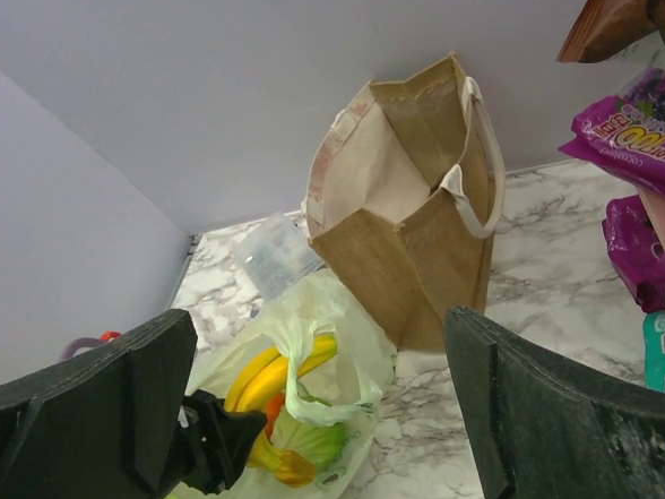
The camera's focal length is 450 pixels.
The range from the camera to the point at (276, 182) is 92 cm.
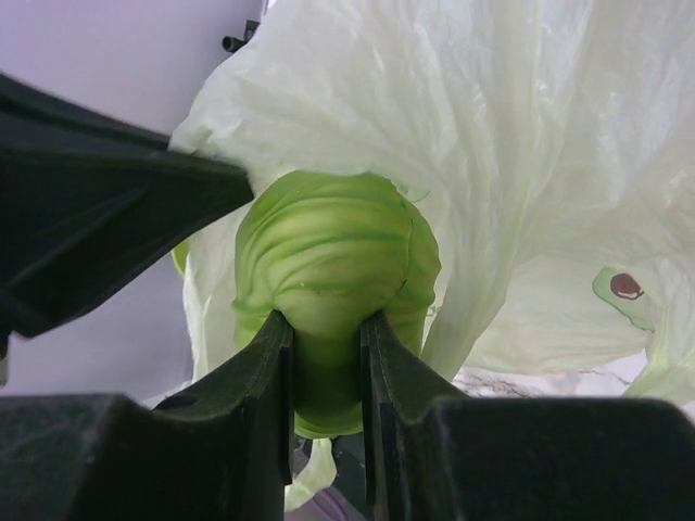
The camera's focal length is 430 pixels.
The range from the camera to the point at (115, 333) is 70 cm.
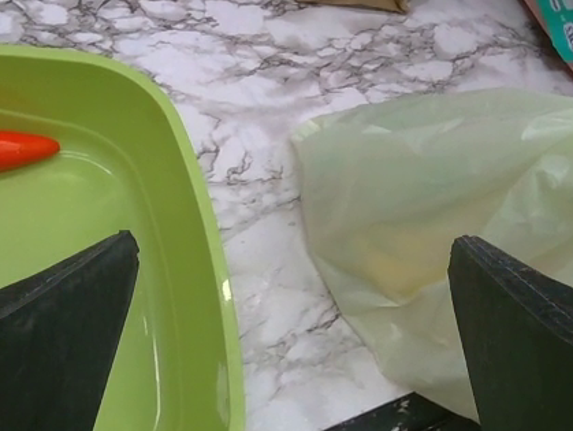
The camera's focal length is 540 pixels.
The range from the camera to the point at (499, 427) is 11 cm.
